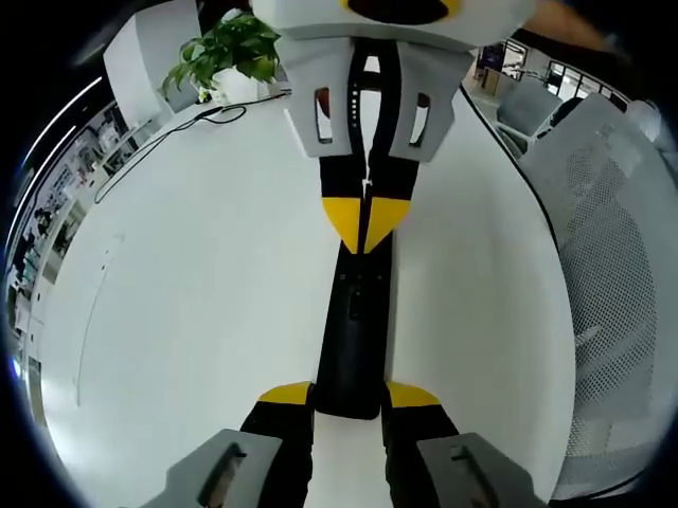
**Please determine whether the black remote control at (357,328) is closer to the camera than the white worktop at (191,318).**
yes

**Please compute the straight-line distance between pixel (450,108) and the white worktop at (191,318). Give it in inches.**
9.0 inches or so.

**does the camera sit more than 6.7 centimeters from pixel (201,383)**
yes

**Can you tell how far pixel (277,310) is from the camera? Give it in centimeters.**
Estimated at 15.3 centimeters.

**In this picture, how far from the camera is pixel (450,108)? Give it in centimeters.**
Roughly 7.7 centimeters.

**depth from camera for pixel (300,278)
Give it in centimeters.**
About 16.4 centimeters.

